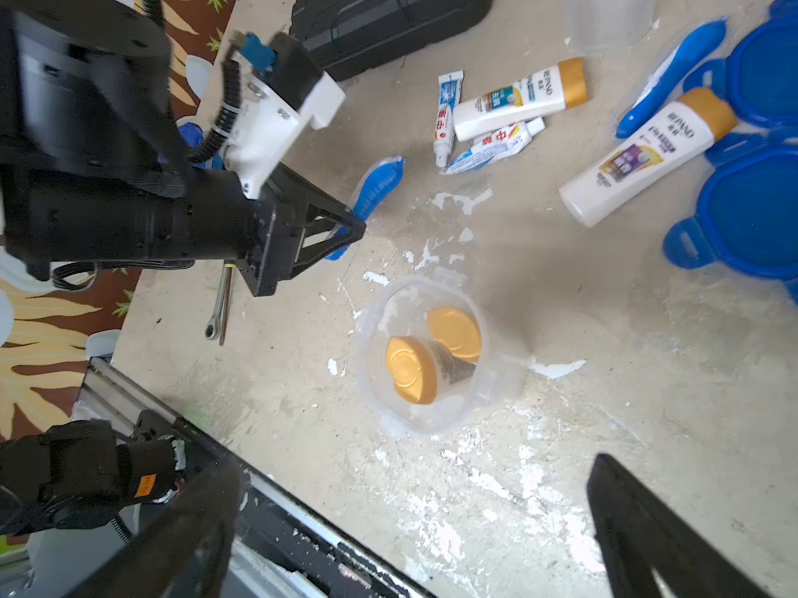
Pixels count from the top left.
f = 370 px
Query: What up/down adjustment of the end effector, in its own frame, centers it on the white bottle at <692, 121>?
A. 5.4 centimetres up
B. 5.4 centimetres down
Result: A.
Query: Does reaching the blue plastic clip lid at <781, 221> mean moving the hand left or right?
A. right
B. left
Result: A.
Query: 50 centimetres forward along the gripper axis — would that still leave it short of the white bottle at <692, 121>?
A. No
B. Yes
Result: A.
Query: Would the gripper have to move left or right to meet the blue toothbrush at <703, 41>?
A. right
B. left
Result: A.
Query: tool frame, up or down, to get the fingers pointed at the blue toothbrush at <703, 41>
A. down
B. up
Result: B.
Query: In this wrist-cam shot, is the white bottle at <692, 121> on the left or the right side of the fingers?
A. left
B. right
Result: B.
